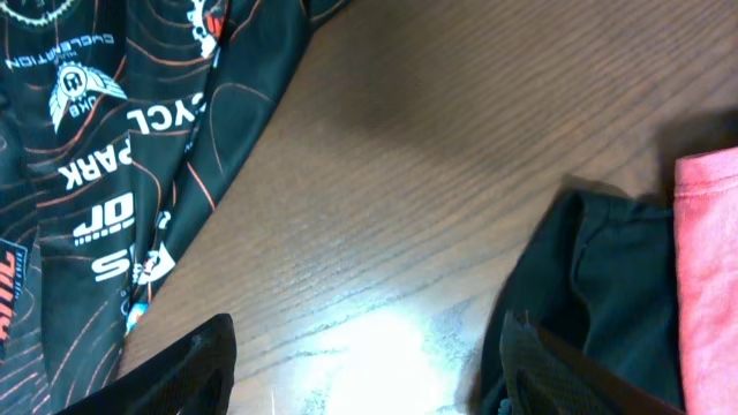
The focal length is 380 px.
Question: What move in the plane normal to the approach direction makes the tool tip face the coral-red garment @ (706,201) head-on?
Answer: The offset is 16.1 cm to the right and 0.0 cm up.

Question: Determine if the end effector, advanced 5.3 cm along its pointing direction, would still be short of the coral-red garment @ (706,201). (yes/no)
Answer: Yes

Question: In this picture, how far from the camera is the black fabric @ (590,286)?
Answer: That's 19.6 cm.

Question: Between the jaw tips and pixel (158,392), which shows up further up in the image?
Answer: In the image, the jaw tips appear further up.

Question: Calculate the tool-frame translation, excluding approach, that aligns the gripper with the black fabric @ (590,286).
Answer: To line the gripper up with the black fabric @ (590,286) in its own frame, it should move 11.8 cm to the right and 4.9 cm down.

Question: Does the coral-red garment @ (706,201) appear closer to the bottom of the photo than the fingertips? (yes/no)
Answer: No.

